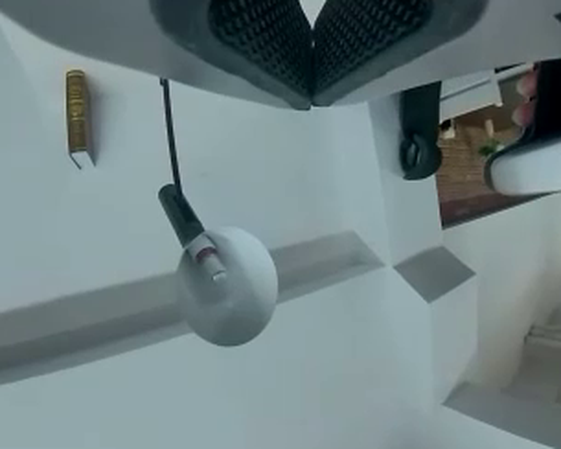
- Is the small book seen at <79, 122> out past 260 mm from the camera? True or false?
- True
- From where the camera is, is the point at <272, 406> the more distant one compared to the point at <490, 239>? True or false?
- False
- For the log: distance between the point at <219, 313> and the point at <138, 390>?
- Roughly 506 mm
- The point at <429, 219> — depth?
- Roughly 1183 mm
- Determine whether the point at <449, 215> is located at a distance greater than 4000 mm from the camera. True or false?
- False
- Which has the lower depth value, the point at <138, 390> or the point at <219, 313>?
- The point at <219, 313>
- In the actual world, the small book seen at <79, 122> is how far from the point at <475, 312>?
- Roughly 1668 mm
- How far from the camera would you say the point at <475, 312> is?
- Roughly 1107 mm
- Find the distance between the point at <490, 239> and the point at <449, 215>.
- Roughly 393 mm
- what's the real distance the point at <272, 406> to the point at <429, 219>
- Roughly 1024 mm
